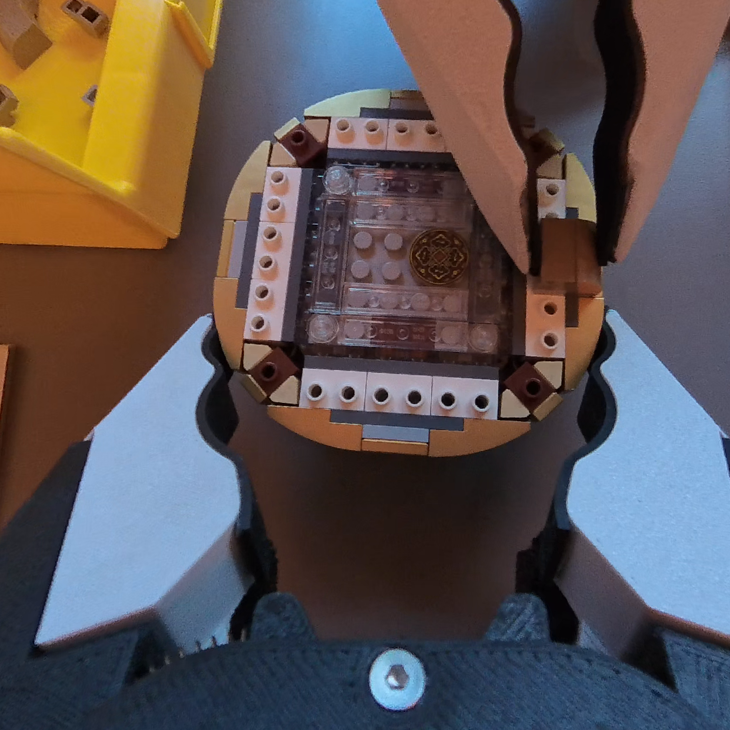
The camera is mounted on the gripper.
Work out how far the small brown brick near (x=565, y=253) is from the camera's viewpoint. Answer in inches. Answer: 4
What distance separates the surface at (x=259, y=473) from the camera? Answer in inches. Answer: 6
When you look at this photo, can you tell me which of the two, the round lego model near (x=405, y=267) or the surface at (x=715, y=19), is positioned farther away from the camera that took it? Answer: round lego model near (x=405, y=267)
